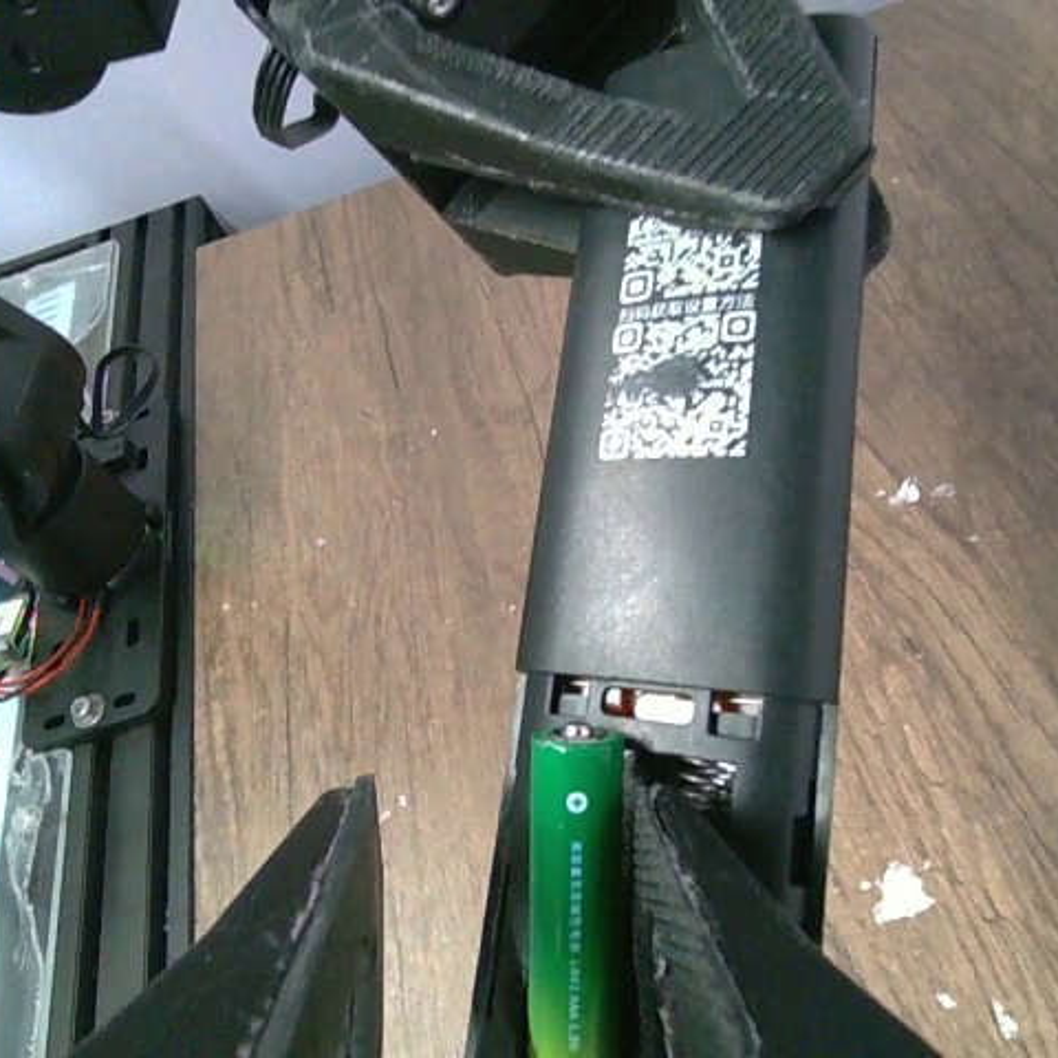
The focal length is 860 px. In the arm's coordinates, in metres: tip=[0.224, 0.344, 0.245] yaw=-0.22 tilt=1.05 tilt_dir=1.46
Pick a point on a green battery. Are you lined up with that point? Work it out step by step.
Green battery: pixel (574, 904)
Going straight down, the gripper lands at: (543, 839)
Offset right in the picture ≈ 0.003 m
Offset up in the picture ≈ -0.006 m
Picture right, in the arm's axes = (cos(yaw), sin(yaw)) = (cos(-0.22), sin(-0.22)) = (0.976, -0.218)
Picture up, in the arm's axes = (-sin(yaw), cos(yaw)) = (0.218, 0.976)
Move = offset right × picture right + offset up × picture up = 0.003 × (0.976, -0.218) + (-0.006) × (0.218, 0.976) = (0.002, -0.007) m
Target = tip + move = (0.224, 0.344) + (0.002, -0.007) = (0.226, 0.337) m
Length of the move = √(0.002² + (-0.007)²) = 0.007 m
Lined up (within 0.02 m)? 0.007 < 0.02, so yes
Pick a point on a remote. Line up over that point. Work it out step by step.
Remote: pixel (699, 439)
Going straight down, the gripper lands at: (543, 839)
Offset right in the picture ≈ 0.022 m
Offset up in the picture ≈ 0.041 m
Picture right, in the arm's axes = (cos(yaw), sin(yaw)) = (cos(-0.22), sin(-0.22)) = (0.976, -0.218)
Picture up, in the arm's axes = (-sin(yaw), cos(yaw)) = (0.218, 0.976)
Move = offset right × picture right + offset up × picture up = 0.022 × (0.976, -0.218) + 0.041 × (0.218, 0.976) = (0.030, 0.035) m
Target = tip + move = (0.224, 0.344) + (0.030, 0.035) = (0.254, 0.379) m
Length of the move = √(0.030² + 0.035²) = 0.046 m
Lined up to begin with (within 0.02 m)? 0.046 ≥ 0.02, so no
